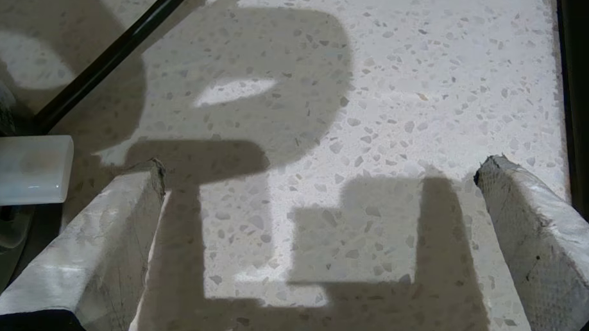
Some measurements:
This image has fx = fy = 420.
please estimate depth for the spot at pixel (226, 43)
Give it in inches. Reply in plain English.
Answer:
The depth of the spot at pixel (226, 43) is 6.9 in.
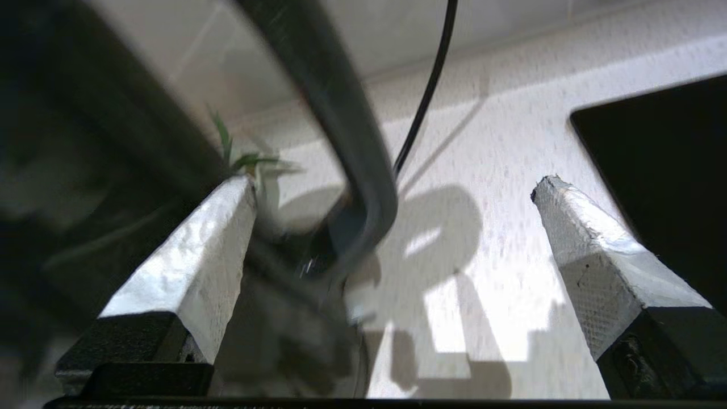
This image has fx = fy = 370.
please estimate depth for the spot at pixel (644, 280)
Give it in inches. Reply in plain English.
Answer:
The depth of the spot at pixel (644, 280) is 3.0 in.
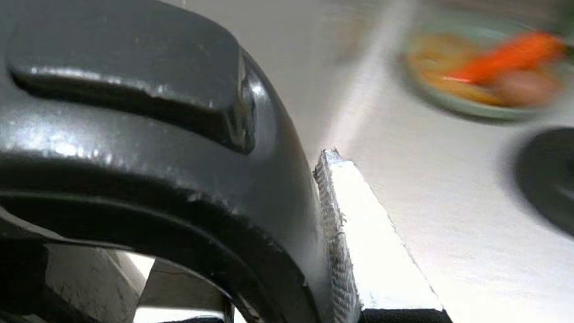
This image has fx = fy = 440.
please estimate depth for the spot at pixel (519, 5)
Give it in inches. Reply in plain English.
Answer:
The depth of the spot at pixel (519, 5) is 20.9 in.
